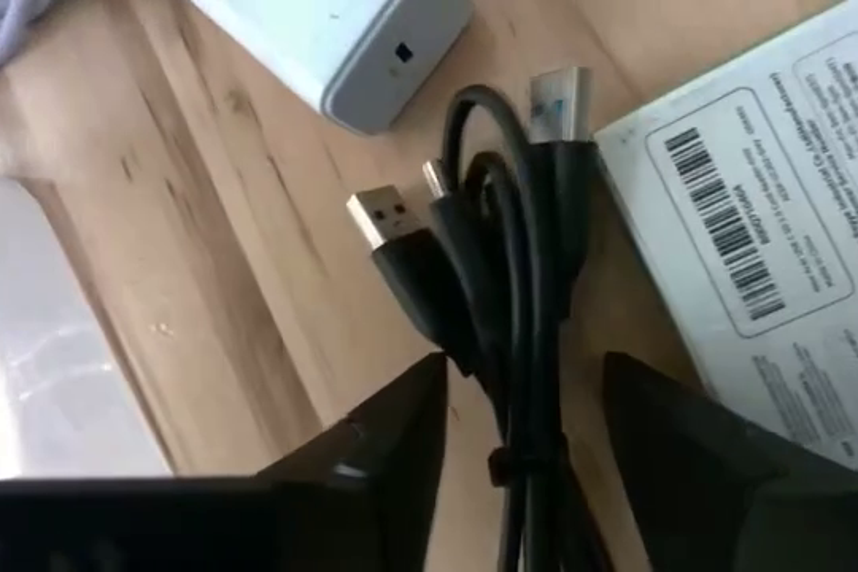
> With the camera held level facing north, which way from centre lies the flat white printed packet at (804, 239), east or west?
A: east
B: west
A
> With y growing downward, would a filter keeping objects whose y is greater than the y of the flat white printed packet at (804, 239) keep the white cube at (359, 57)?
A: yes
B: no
B
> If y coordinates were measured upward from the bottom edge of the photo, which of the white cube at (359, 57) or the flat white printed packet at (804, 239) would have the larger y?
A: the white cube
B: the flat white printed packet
A
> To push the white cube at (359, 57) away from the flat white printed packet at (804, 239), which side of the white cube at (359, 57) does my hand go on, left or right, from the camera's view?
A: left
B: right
B
